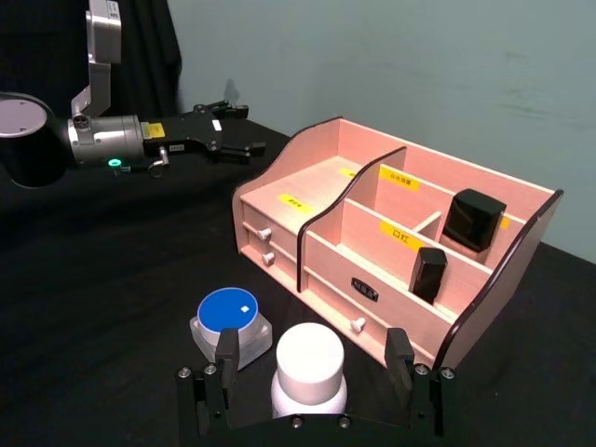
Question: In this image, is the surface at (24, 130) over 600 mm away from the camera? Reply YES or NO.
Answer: NO

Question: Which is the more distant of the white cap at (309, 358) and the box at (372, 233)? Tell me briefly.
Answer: the box

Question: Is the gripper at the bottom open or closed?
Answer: The gripper at the bottom is open.

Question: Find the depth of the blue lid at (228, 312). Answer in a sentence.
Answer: The camera is 327 mm from the blue lid at (228, 312).

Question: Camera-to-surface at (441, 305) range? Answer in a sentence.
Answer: It's 343 mm away.

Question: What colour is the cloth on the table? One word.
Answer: Black

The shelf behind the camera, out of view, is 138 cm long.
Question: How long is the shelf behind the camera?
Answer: The shelf behind the camera is 138 cm long.

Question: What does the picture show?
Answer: A wooden desktop organizer, two black items in its compartments, a blue-topped container and a white container sit on a black cloth, with a robot arm at the left and gripper fingers in the foreground.

